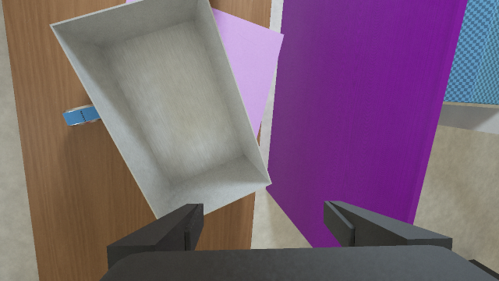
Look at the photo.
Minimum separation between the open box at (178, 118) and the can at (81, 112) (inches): 1
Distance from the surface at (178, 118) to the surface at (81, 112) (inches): 8
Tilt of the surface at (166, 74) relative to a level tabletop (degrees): 0
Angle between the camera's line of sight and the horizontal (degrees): 70
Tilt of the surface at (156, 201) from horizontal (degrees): 90
